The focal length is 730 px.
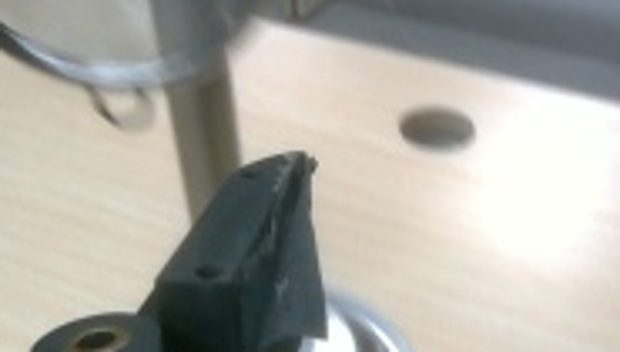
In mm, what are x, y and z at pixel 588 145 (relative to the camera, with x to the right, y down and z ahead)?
(177, -19, 444)

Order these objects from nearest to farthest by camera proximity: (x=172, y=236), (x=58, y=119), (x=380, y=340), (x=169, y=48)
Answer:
(x=169, y=48), (x=380, y=340), (x=172, y=236), (x=58, y=119)

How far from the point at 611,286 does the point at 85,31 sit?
28.4 cm

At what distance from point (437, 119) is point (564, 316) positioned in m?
0.17

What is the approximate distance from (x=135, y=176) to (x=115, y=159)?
22 millimetres

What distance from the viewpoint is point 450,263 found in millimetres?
373

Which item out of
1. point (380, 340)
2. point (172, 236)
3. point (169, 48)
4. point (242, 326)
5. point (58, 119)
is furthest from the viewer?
point (58, 119)

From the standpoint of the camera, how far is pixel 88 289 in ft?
1.23

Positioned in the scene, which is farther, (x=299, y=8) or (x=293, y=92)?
(x=299, y=8)

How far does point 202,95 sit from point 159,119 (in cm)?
29.2

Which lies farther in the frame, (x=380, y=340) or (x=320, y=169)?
(x=320, y=169)

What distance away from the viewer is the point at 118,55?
0.18 metres

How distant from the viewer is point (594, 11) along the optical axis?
68.11 inches

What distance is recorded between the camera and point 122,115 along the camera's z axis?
479 millimetres

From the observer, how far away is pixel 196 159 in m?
0.21

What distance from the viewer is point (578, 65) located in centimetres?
154.0

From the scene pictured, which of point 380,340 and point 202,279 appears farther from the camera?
point 380,340

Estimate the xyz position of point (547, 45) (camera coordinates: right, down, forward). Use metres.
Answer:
(0.548, -0.301, 1.613)

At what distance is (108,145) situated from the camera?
1.521 ft

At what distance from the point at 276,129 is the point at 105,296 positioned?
0.15 metres

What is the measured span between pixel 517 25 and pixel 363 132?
1.35m

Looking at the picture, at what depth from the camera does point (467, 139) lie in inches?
17.78

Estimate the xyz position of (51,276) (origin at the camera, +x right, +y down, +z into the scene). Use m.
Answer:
(-0.125, 0.049, 0.382)
